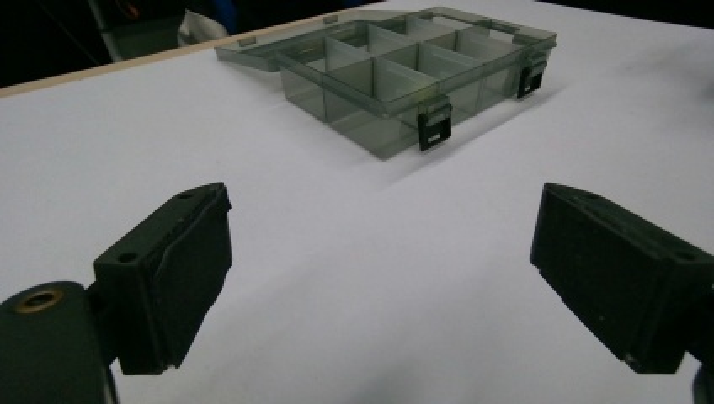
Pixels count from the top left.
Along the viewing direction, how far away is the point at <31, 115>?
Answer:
Seen from the camera, the point at <31, 115> lies at a depth of 11.5 in.
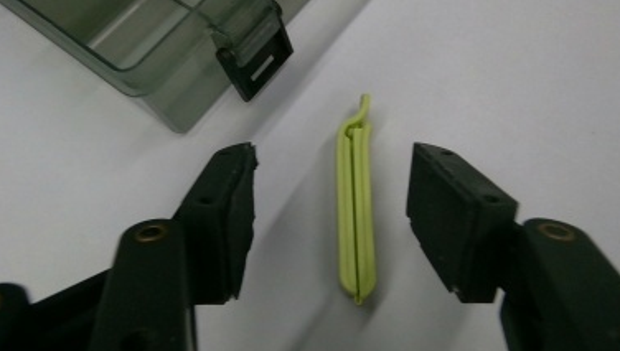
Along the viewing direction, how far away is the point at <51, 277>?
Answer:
Seen from the camera, the point at <51, 277> lies at a depth of 4.6 in.
